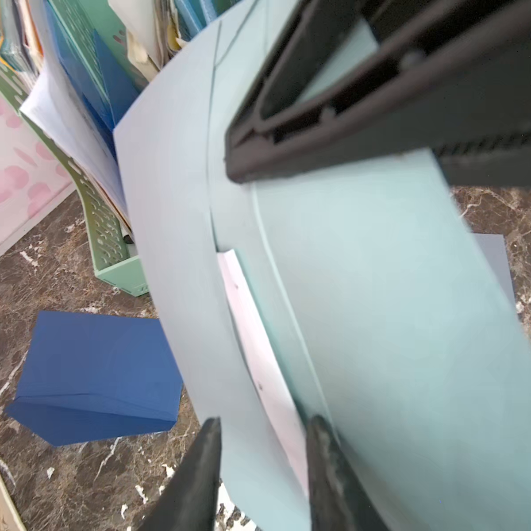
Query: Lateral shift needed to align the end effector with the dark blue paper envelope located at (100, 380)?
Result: 8.1 inches left
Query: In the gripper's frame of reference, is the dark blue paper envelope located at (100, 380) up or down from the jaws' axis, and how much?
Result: 8.0 inches down
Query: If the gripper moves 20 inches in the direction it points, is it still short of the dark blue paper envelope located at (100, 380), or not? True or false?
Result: false
